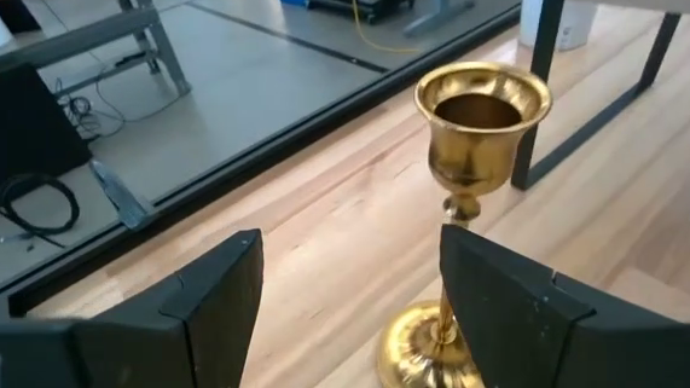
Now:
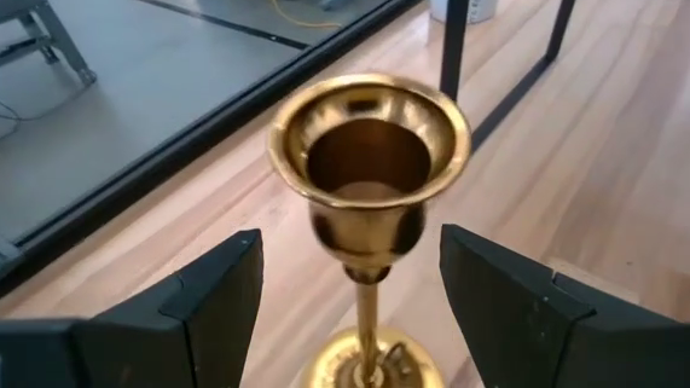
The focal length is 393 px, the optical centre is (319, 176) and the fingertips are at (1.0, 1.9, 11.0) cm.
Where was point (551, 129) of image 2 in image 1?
[639, 151]
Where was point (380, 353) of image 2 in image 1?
[453, 321]
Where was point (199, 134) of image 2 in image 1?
[290, 138]
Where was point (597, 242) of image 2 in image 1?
[680, 255]
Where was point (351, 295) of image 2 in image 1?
[428, 275]
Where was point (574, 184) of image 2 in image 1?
[659, 203]
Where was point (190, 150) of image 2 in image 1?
[283, 149]
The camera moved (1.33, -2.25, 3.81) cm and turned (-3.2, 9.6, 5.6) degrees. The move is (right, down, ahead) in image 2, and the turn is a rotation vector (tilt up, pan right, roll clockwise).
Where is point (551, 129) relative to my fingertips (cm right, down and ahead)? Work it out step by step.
Match in image 1: (639, 151)
Lens distortion: small
Corrected for the turn = (639, 151) rotated by (3.2, -9.6, -5.6) degrees = (539, 108)
Parallax in y = 108 - 129 = -21 px
Pixels from centre = 108 - 176 = -68 px
Depth = (focal length * move down - pixels from centre * move ahead) / parallax = (393 * (-2.25) - (-68) * 3.81) / (-21) = (-884.25 - (-259.08)) / (-21) = -625.17 / (-21) = 29.8 cm
Right of the camera: about 17.8 cm
Down from the camera: about -3.6 cm
From the fingertips = (right, down, depth) - fingertips = (17.8, -3.6, 29.8) - (1.0, 1.9, 11.0) = (16.8, -5.5, 18.8) cm
Between the fingers? no
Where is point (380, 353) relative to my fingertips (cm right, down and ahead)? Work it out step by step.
Match in image 1: (453, 321)
Lens distortion: small
Corrected for the turn = (453, 321) rotated by (3.2, -9.6, -5.6) degrees = (393, 281)
Parallax in y = 281 - 353 = -72 px
Pixels from centre = 281 - 176 = 105 px
Depth = (focal length * move down - pixels from centre * move ahead) / parallax = (393 * (-2.25) - 105 * 3.81) / (-72) = (-884.25 - 400.05) / (-72) = -1284.3 / (-72) = 17.8 cm
Right of the camera = (x - centre x) * depth / focal length = (380 - 319) * 17.8 / 393 = 2.8 cm
Down from the camera = (y - centre y) * depth / focal length = (353 - 176) * 17.8 / 393 = 8.0 cm
From the fingertips = (right, down, depth) - fingertips = (2.8, 8.0, 17.8) - (1.0, 1.9, 11.0) = (1.8, 6.1, 6.8) cm
Between the fingers? no
